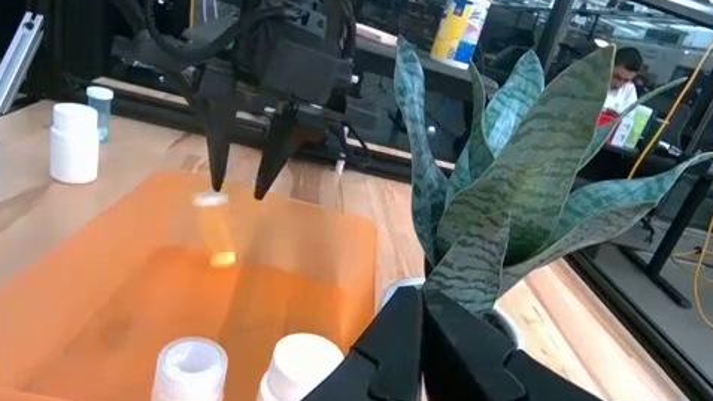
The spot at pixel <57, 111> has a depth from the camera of 48 cm.
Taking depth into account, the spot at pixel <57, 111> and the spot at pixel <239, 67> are 25 cm apart.
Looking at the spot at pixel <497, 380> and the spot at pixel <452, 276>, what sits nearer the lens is the spot at pixel <497, 380>.
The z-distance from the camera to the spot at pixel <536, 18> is 324 cm.
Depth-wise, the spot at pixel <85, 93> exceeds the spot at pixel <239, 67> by 37 cm.
